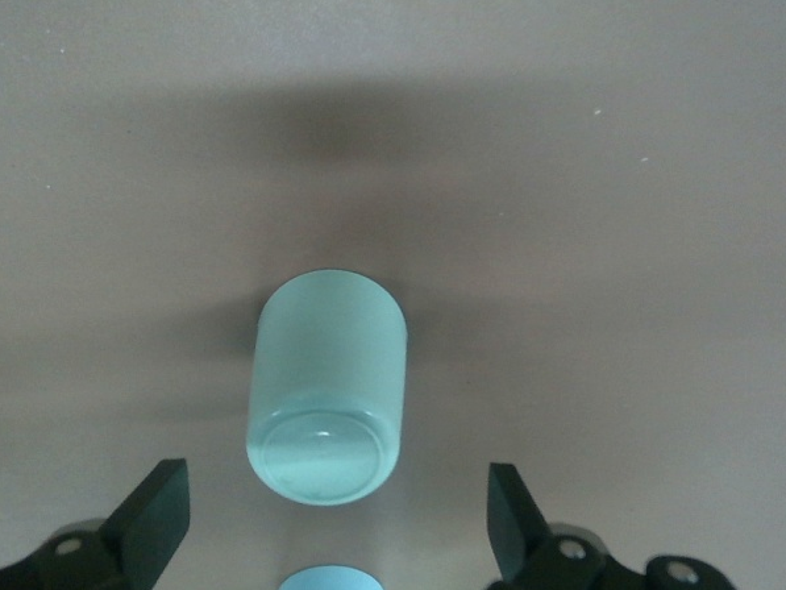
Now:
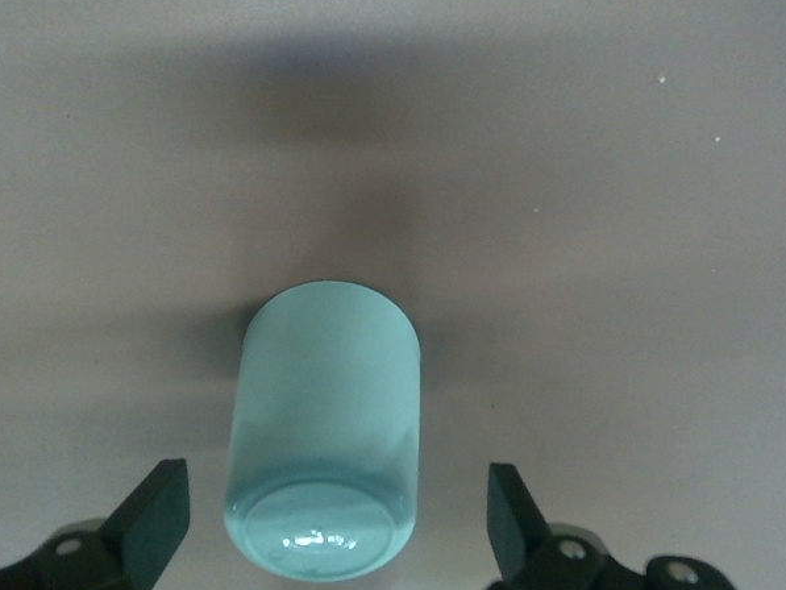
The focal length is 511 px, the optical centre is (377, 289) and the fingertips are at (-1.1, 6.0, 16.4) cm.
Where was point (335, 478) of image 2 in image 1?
[335, 410]
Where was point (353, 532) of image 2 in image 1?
[348, 459]
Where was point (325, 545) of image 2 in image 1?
[326, 471]
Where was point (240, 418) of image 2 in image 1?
[257, 377]
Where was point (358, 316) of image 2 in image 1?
[355, 297]
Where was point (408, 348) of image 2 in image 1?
[396, 324]
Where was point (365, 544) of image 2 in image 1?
[357, 470]
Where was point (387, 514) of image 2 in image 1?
[376, 440]
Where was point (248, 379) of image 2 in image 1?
[263, 348]
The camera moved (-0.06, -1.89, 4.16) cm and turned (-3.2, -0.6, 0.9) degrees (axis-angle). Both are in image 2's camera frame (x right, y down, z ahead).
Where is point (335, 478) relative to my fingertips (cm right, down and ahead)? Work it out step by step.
Match in image 1: (335, 410)
Lens distortion: small
With the camera's turn undone = (335, 410) rotated by (3.2, 0.6, -0.9) degrees = (342, 381)
Shift in y = 381 − 478 = -97 px
Pixels from centre = 381 − 289 = 92 px
Depth = (focal length × move down − pixels from centre × move ahead) ÷ shift = (511 × (-1.89) − 92 × 4.16) ÷ (-97) = (-965.79 − 382.72) ÷ (-97) = -1348.51 ÷ (-97) = 13.9 cm
Right of the camera = (x − centre x) × depth ÷ focal length = (335 − 377) × 13.9 ÷ 511 = -1.1 cm
Down from the camera = (y − centre y) × depth ÷ focal length = (478 − 289) × 13.9 ÷ 511 = 5.1 cm
Offset = (right, down, depth) − fingertips = (-1.1, 5.1, 13.9) − (-1.1, 6.0, 16.4) = (0.0, -0.9, -2.5) cm
Between the fingers? maybe
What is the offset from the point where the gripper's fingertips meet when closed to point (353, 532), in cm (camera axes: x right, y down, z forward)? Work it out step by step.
Match in image 1: (348, 459)
Lens distortion: small
With the camera's turn undone = (348, 459) rotated by (3.2, 0.6, -0.9) degrees = (356, 428)
Shift in y = 428 − 532 = -104 px
Pixels from centre = 428 − 289 = 139 px
Depth = (focal length × move down − pixels from centre × move ahead) ÷ shift = (511 × (-1.89) − 139 × 4.16) ÷ (-104) = (-965.79 − 578.24) ÷ (-104) = -1544.03 ÷ (-104) = 14.8 cm
Right of the camera = (x − centre x) × depth ÷ focal length = (353 − 377) × 14.8 ÷ 511 = -0.7 cm
Down from the camera = (y − centre y) × depth ÷ focal length = (532 − 289) × 14.8 ÷ 511 = 7.0 cm
Offset = (right, down, depth) − fingertips = (-0.7, 7.0, 14.8) − (-1.1, 6.0, 16.4) = (0.4, 1.0, -1.6) cm
Between the fingers? yes
